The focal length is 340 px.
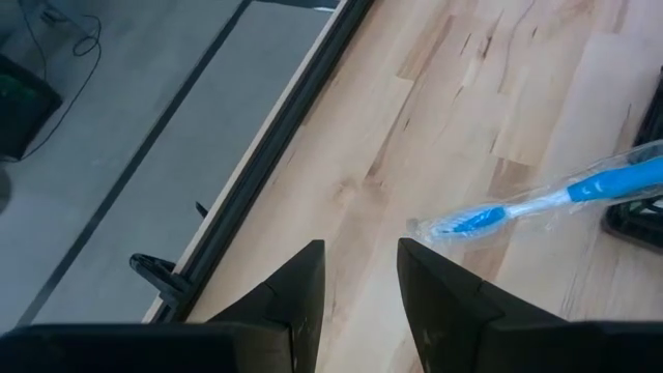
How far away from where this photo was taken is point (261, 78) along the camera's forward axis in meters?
1.707

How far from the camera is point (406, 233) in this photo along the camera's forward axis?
0.933 feet

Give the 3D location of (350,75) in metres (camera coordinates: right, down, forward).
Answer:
(0.019, -0.127, 0.371)

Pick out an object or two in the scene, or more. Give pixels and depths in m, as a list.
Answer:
- wrapped blue toothbrush (539, 202): 0.147 m

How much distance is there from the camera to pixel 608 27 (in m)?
0.301

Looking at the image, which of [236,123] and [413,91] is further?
[236,123]

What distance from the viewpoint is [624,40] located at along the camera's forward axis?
0.955 ft

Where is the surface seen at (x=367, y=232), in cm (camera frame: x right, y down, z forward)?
(3.0, 3.8, 29.5)

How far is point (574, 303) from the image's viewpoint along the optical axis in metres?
0.229

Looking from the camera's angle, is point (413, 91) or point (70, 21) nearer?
point (413, 91)

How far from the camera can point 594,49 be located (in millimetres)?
297

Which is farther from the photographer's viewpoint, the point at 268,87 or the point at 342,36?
the point at 268,87

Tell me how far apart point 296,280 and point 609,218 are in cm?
25.4

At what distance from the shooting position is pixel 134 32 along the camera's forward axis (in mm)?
2274

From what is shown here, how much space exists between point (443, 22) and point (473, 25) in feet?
0.104

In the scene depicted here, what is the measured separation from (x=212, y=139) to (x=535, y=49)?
5.101 feet

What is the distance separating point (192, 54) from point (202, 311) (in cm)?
202.8

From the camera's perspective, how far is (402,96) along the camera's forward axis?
0.339 metres
